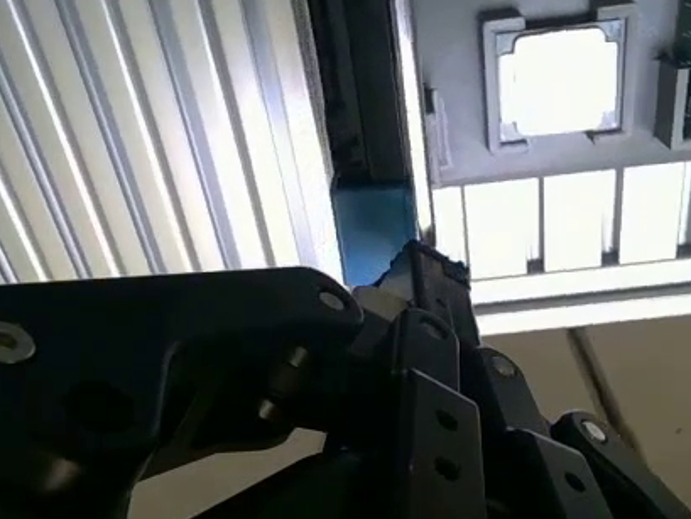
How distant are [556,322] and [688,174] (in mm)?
102

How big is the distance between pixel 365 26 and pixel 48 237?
0.882 feet

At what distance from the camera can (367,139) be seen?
0.536 feet

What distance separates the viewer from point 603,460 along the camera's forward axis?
0.10 m

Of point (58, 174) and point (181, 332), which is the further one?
point (58, 174)

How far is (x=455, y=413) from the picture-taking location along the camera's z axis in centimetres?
9.5

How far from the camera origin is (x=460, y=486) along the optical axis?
8.0cm

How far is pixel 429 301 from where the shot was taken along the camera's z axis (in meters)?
0.14

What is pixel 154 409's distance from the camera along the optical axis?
76mm

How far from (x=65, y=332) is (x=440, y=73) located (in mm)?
247

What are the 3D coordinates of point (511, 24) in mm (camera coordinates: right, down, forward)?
(70, -98, 283)

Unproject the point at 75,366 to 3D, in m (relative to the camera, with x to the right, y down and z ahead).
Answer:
(-0.030, 0.012, 0.077)

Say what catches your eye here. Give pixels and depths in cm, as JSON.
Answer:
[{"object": "blue rail", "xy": [374, 239], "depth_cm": 17.3}]

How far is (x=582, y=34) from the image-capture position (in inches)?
11.02

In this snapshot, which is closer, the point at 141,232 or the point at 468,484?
the point at 468,484

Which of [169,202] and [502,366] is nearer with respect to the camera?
[502,366]

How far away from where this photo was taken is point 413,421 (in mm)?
87

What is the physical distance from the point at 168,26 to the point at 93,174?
85 mm
